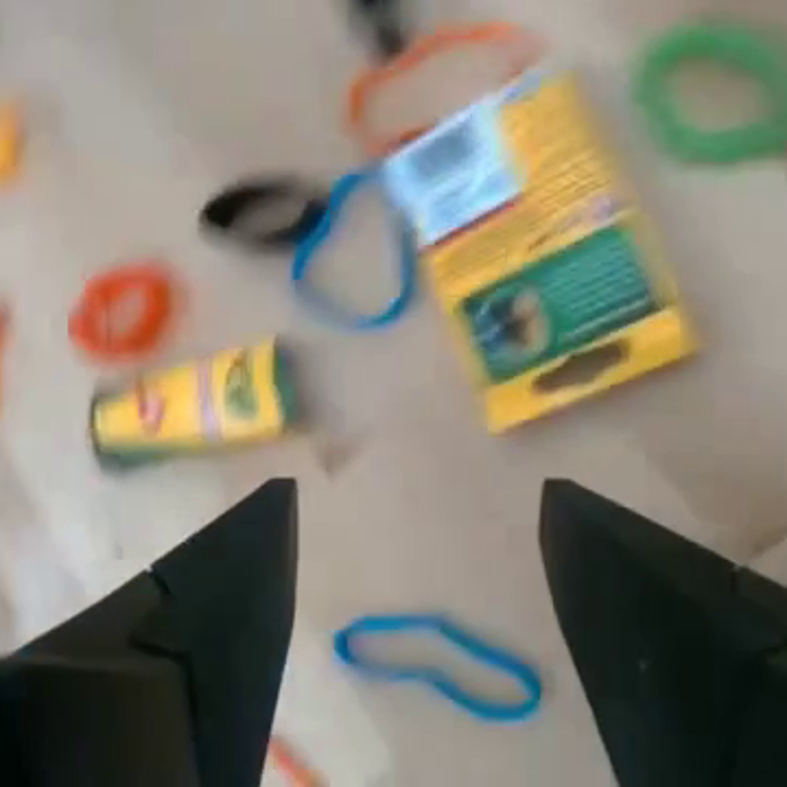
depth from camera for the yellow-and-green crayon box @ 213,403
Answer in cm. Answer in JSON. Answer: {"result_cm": 29.2}
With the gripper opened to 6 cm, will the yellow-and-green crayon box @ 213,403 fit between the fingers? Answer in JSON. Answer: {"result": true}
